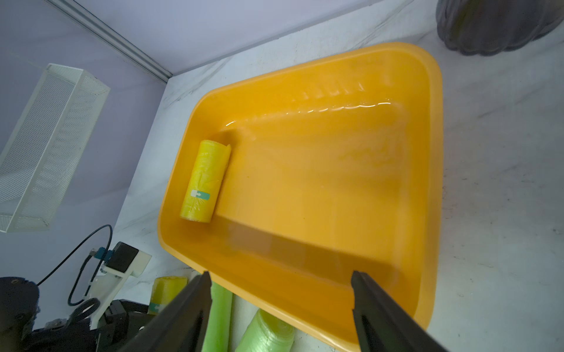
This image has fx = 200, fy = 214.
What's the yellow roll seen at column 210, row 165's width? roughly 2.0 in
distance camera the yellow roll seen at column 210, row 165 roughly 13.2 in
